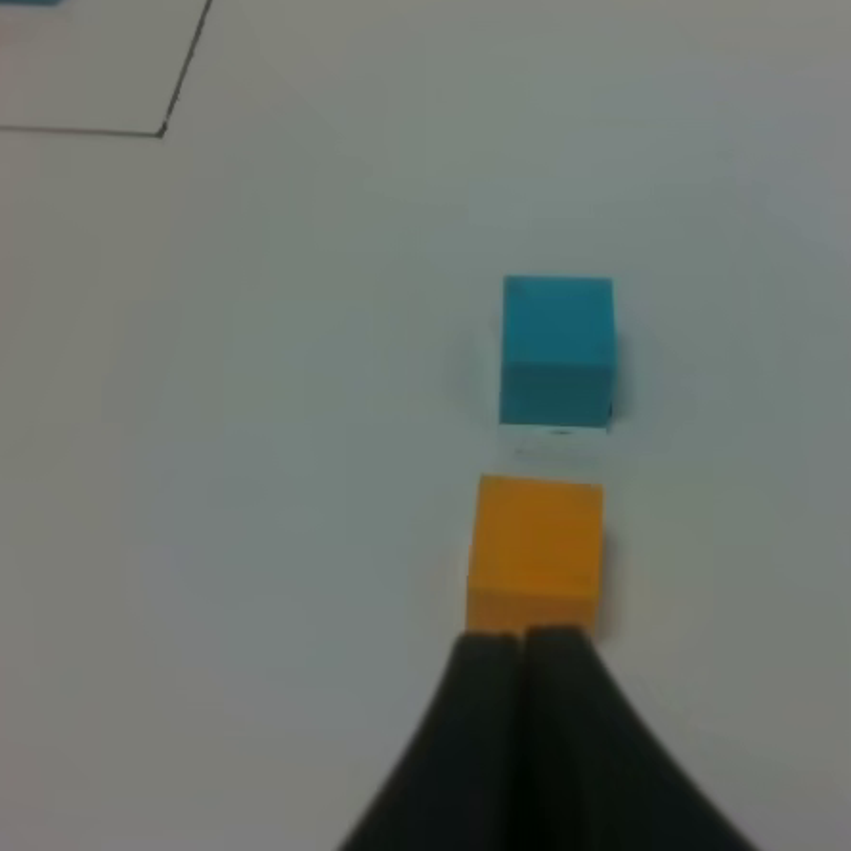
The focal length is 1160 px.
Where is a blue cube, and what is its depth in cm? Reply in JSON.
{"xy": [559, 335], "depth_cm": 41.1}
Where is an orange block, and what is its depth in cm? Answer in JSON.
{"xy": [538, 536], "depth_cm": 36.3}
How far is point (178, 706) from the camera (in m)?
0.362
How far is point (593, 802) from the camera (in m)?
0.084
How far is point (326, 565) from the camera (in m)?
0.394
